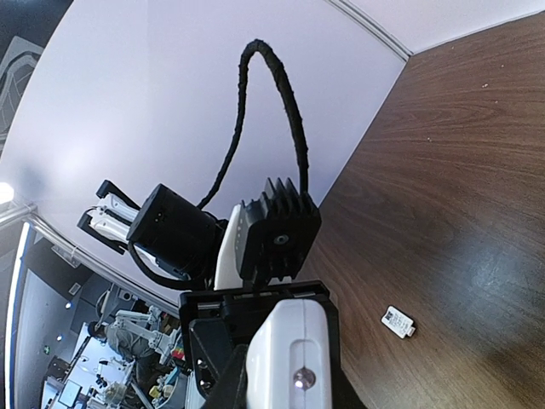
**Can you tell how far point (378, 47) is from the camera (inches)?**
Point (378, 47) sits about 29 in away.

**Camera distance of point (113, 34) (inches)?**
Looks like 24 in.

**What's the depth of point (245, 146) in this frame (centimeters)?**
Point (245, 146) sits about 74 cm away.

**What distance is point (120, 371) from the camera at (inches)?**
118 in from the camera.

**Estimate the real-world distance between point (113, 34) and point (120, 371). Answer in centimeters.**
394 cm or so.

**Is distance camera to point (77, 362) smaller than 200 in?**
Yes.

